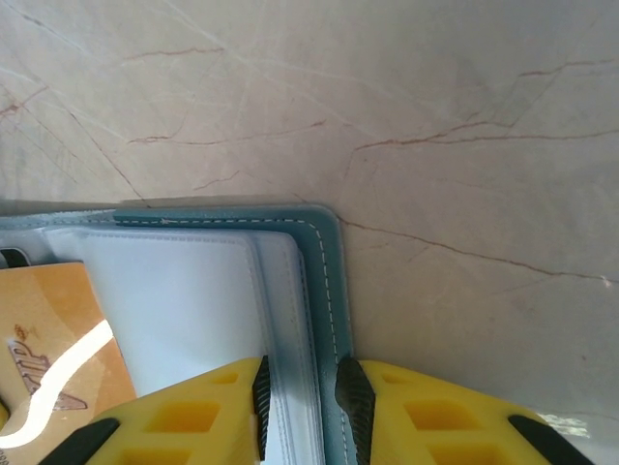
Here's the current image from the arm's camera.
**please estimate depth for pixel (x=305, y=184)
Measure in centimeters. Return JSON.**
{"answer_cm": 7.8}

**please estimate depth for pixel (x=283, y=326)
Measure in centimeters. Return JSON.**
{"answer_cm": 8.8}

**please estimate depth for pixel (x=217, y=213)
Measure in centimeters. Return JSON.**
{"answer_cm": 8.6}

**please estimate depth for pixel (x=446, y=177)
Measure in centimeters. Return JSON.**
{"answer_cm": 6.8}

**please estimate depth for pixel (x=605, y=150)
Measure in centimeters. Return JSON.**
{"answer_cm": 5.9}

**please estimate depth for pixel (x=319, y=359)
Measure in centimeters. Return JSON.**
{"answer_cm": 9.1}

